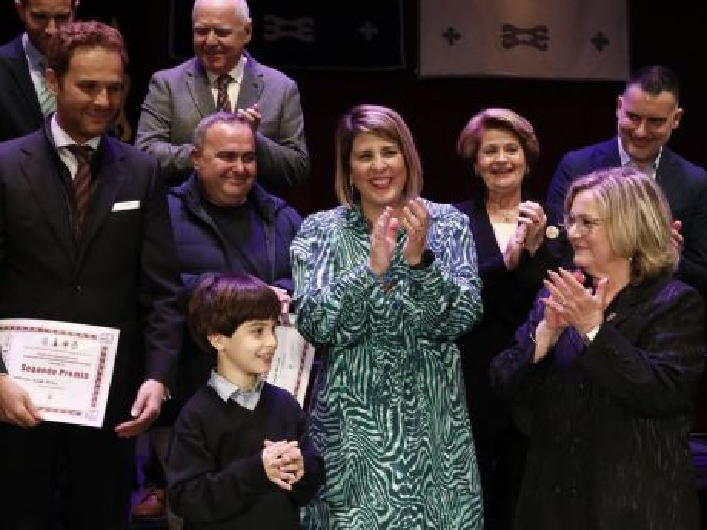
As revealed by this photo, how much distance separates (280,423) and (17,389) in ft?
2.50

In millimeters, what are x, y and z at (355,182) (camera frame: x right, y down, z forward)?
(7, -248, 4282)

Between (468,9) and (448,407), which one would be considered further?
(468,9)

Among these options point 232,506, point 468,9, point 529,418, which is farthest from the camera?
point 468,9

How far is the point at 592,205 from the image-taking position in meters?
3.85

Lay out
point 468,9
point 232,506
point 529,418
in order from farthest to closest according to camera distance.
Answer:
point 468,9, point 529,418, point 232,506

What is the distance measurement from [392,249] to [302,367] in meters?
0.63

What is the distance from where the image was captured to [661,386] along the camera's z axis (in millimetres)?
3675

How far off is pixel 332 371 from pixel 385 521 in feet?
1.49

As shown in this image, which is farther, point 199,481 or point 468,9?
point 468,9

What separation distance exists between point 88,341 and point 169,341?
26cm

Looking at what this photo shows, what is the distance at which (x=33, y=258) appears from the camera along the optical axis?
13.6 feet

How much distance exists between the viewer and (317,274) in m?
4.16

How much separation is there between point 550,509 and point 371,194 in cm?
106

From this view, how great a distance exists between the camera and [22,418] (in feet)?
13.1

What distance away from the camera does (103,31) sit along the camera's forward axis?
162 inches

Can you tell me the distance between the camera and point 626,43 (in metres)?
7.76

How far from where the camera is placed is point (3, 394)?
399 centimetres

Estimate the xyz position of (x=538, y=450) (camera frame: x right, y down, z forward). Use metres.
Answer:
(0.51, 0.51, 3.93)

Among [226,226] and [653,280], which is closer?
[653,280]

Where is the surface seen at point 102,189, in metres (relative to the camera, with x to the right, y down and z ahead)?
(-0.74, -0.22, 4.19)

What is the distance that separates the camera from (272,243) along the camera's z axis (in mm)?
4728

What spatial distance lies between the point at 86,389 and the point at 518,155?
1.74 meters
